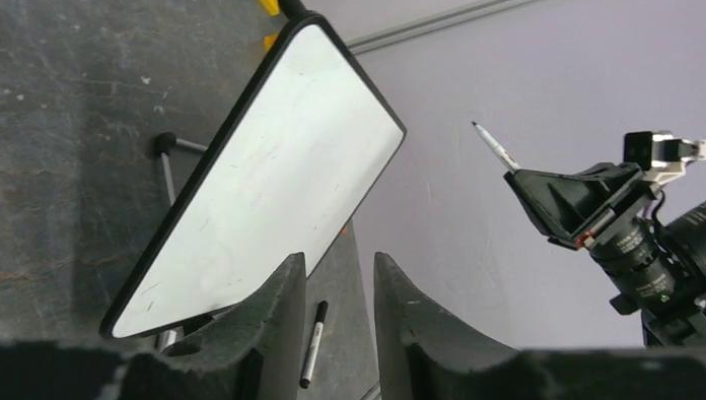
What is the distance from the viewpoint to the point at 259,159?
250mm

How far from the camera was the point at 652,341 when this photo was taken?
473mm

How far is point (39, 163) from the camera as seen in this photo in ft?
0.785

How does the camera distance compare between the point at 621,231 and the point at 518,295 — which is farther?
the point at 518,295

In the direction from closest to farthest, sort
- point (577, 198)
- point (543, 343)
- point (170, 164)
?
point (170, 164) < point (577, 198) < point (543, 343)

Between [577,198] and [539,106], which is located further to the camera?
[539,106]

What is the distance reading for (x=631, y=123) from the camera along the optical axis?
828 millimetres

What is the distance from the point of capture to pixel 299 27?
0.684ft

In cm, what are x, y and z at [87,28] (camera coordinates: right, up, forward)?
(-18.2, 11.7, 29.7)

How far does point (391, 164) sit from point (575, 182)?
0.527 m

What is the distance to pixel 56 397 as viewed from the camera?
0.111ft

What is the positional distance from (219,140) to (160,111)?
0.180 m

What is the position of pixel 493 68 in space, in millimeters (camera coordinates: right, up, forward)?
(289, 270, 913)

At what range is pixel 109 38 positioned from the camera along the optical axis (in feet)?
1.037

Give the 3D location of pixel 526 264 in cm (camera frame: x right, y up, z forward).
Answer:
(33.1, -12.3, 84.0)

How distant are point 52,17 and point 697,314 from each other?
596mm

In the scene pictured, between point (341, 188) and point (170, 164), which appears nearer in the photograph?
point (170, 164)

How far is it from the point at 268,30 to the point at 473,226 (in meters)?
0.524

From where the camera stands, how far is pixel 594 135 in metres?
0.842

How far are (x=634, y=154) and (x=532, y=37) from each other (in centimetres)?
52.9

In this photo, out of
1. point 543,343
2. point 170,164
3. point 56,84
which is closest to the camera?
point 56,84

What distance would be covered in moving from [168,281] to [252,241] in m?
0.073

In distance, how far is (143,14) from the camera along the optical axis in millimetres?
362
